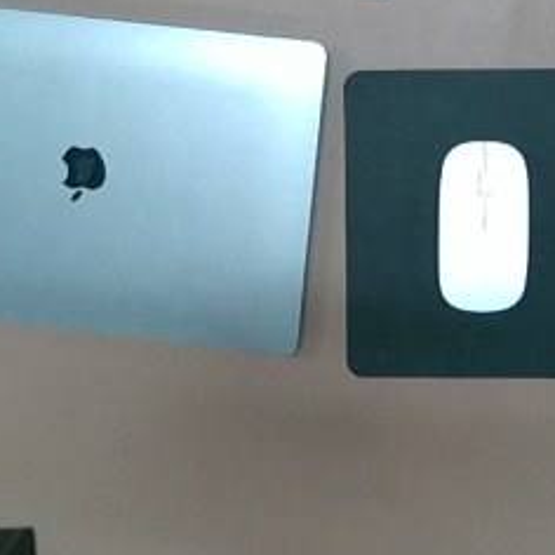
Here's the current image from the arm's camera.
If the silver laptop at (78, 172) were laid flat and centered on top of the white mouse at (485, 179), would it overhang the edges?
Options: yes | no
yes

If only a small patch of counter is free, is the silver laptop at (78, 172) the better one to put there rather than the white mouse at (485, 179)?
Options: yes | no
no

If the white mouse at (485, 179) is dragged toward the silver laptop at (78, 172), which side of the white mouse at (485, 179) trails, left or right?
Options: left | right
right

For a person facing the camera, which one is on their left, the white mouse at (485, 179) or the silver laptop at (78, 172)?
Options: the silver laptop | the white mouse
the white mouse

